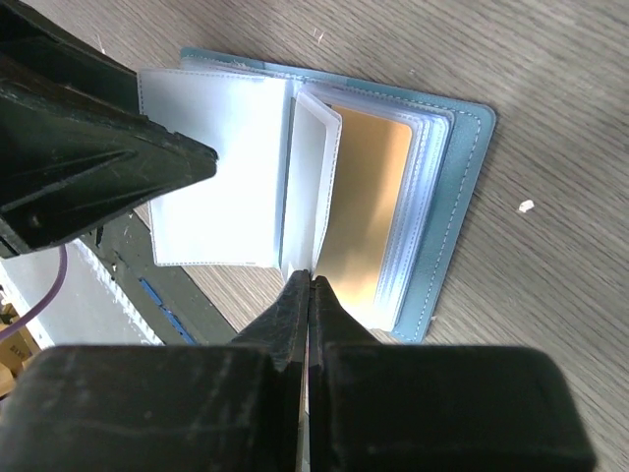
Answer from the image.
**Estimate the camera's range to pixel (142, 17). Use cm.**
Its depth is about 22.1 cm.

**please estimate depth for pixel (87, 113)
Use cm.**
It's roughly 12.7 cm from the lens.

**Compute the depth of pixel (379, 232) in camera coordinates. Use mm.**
Maybe 150 mm.

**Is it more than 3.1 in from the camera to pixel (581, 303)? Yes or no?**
yes

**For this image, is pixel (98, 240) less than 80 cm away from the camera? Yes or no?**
yes

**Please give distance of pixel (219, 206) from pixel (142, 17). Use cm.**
Roughly 12.9 cm in a straight line.

